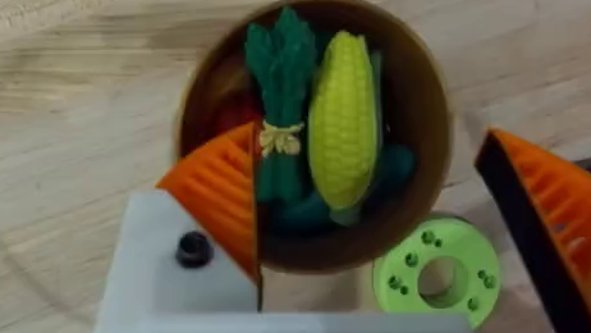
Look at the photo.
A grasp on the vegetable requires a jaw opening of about 37 mm.
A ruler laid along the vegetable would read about 107 mm.
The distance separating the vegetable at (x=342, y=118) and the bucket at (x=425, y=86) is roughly 62 mm.
